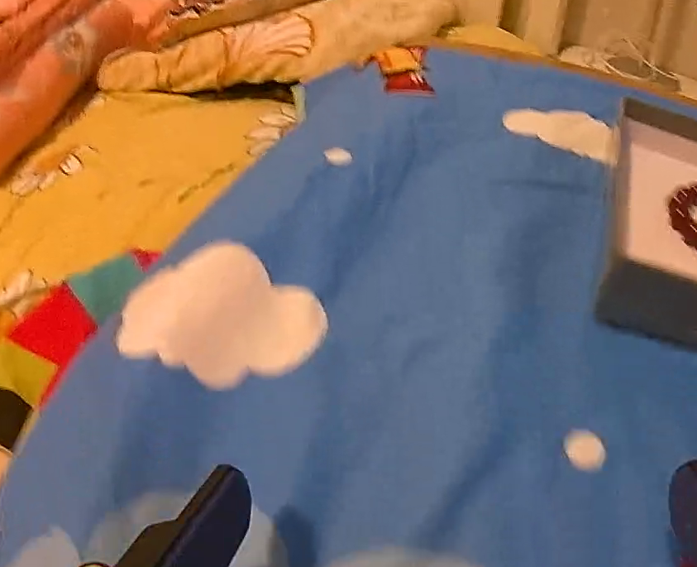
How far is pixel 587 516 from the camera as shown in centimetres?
12.3

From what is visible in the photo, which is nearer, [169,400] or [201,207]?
[169,400]

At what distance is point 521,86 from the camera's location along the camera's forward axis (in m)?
0.331

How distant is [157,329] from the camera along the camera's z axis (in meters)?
0.176

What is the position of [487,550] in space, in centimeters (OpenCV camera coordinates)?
(3.5, 7.2, 12.0)

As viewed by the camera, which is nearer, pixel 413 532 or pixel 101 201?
pixel 413 532

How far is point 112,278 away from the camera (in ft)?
1.244

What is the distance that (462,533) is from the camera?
4.89 inches

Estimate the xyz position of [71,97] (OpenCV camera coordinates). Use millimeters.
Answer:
(-540, -351, 820)

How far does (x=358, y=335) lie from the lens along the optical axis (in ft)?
0.581

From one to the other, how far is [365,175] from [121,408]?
0.151m

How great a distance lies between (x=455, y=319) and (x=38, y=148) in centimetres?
84.0

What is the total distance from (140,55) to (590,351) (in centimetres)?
92.4

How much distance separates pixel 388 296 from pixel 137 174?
529 millimetres

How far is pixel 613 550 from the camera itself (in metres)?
0.114

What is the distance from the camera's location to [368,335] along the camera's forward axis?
177 mm

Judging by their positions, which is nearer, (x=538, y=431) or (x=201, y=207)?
(x=538, y=431)
